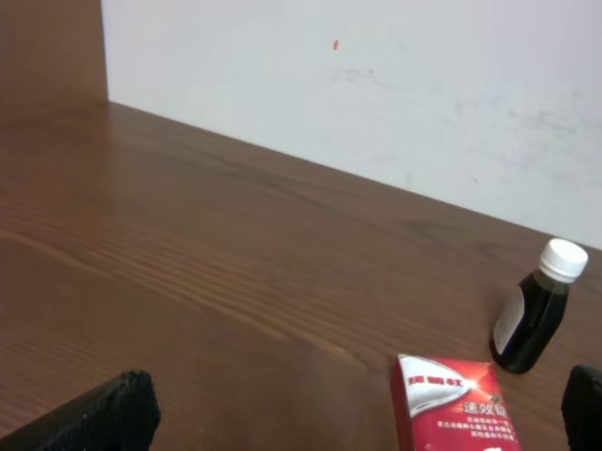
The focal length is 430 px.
Question: Which lies at the greater depth: the dark bottle or the small red carton?
Options: the small red carton | the dark bottle
Answer: the dark bottle

Question: Need the dark bottle's length.
Options: 115 millimetres | 162 millimetres | 82 millimetres
Answer: 115 millimetres

Question: Looking at this photo, what's the depth of the white cap?
Options: 308 millimetres | 1292 millimetres | 631 millimetres
Answer: 308 millimetres

